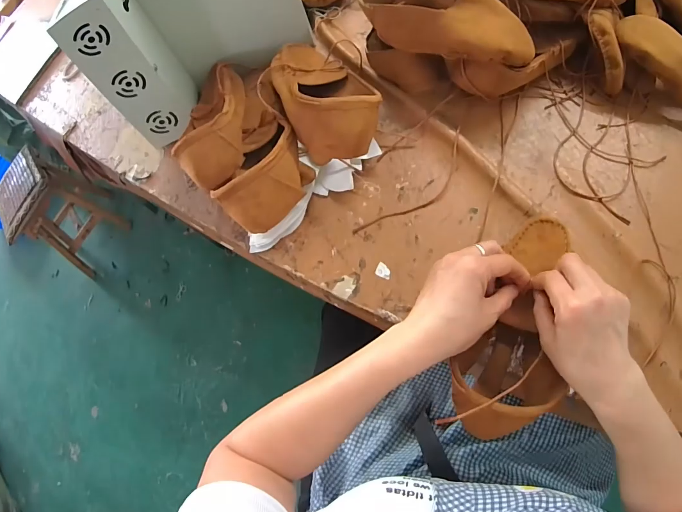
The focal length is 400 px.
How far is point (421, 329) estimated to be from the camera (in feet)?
1.03

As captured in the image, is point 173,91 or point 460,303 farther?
point 173,91

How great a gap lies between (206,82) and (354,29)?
0.823 feet

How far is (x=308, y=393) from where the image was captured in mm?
336

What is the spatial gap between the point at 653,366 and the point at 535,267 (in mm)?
187

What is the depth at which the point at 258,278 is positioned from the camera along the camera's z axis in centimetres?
120.6

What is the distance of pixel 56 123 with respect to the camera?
67.1 cm

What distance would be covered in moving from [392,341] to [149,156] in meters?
0.49

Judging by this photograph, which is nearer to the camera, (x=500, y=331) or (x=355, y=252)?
(x=500, y=331)

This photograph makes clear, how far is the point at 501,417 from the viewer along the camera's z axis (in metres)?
0.30

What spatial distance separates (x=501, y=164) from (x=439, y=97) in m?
0.12

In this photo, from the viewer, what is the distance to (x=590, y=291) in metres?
0.27

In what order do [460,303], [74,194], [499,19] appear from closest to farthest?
[460,303] < [499,19] < [74,194]

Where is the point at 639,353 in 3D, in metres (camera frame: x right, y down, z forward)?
(0.319, 0.116, 0.327)

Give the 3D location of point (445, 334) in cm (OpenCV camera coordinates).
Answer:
(8.4, 6.5, 30.8)

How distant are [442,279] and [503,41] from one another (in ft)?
0.93

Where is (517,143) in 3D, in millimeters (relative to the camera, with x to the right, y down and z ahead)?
(220, -137, 441)

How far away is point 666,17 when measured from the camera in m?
0.37

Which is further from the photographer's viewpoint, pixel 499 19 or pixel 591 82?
pixel 591 82

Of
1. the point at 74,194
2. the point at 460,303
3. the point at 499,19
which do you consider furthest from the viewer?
the point at 74,194

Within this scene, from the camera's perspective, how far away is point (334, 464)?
460mm

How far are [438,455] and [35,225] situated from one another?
1338 millimetres

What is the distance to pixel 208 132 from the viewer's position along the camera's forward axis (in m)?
0.42
